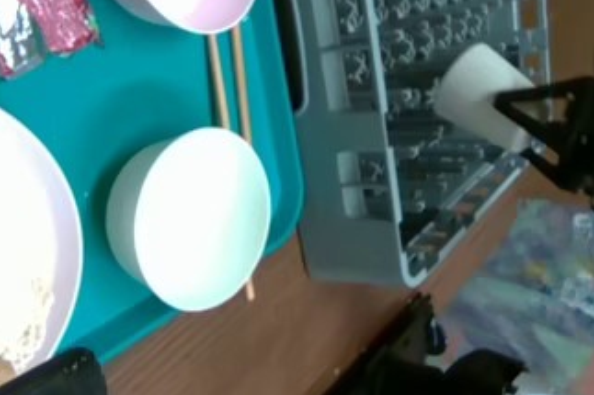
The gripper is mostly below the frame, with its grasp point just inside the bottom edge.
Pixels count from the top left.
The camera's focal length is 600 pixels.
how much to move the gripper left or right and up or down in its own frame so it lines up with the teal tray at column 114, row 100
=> 164 millimetres left; 56 millimetres down
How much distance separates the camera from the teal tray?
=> 381 millimetres
